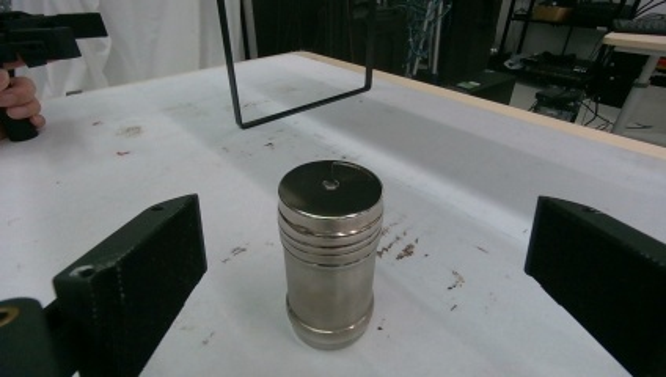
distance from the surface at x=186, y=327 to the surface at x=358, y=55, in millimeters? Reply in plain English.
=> The vector from the surface at x=186, y=327 to the surface at x=358, y=55 has a length of 1926 mm.
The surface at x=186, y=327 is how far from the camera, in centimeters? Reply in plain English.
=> The surface at x=186, y=327 has a depth from the camera of 16.7 cm.
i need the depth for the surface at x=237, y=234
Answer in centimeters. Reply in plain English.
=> The z-distance from the camera to the surface at x=237, y=234 is 22.4 cm.
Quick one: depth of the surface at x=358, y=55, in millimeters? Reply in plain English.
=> The surface at x=358, y=55 lies at roughly 1904 mm from the camera.
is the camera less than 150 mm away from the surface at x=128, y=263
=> yes
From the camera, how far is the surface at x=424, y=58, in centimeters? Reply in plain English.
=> The surface at x=424, y=58 is at a depth of 231.4 cm.
